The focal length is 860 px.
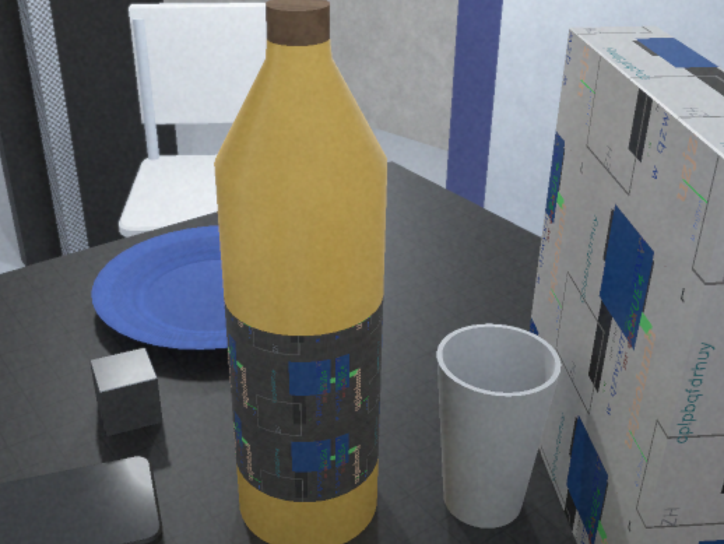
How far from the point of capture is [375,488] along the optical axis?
1.751 ft

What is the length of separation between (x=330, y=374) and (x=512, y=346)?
0.13m

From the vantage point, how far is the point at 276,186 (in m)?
0.40

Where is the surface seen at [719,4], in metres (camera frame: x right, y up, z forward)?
(0.592, 0.443, 1.443)

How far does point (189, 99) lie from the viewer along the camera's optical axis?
215.7cm

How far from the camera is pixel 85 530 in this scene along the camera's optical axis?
0.52 meters

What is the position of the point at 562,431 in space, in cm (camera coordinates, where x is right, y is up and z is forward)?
(12.5, -10.0, 54.4)

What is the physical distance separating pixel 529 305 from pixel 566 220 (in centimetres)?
24.6

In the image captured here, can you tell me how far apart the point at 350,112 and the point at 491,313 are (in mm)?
371

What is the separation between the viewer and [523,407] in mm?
478

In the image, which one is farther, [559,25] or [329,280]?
[559,25]

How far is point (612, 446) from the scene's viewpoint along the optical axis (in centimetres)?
46.1

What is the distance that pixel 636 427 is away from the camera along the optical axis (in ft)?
1.41

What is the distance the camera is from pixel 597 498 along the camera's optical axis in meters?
0.49

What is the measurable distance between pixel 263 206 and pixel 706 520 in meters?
0.26

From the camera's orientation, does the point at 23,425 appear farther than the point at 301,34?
Yes

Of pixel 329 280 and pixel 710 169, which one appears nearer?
pixel 710 169

